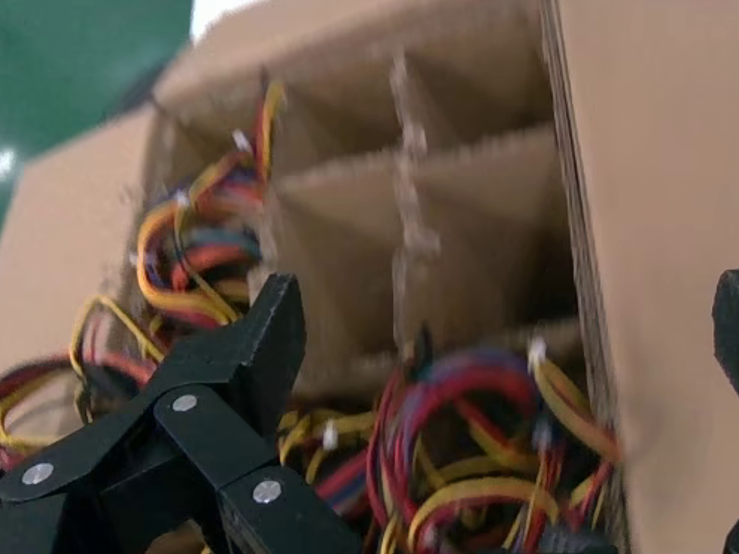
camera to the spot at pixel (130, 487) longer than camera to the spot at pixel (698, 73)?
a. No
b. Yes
a. No
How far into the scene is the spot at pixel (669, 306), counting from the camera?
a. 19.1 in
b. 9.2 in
b. 9.2 in
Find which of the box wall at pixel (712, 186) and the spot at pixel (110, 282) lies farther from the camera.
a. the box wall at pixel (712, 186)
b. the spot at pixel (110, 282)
b. the spot at pixel (110, 282)
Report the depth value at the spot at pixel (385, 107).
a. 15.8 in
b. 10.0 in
a. 15.8 in
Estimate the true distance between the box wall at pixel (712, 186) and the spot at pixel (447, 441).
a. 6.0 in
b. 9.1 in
a. 6.0 in
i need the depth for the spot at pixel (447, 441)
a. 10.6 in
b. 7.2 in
a. 10.6 in
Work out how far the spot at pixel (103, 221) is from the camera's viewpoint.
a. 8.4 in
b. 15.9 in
b. 15.9 in
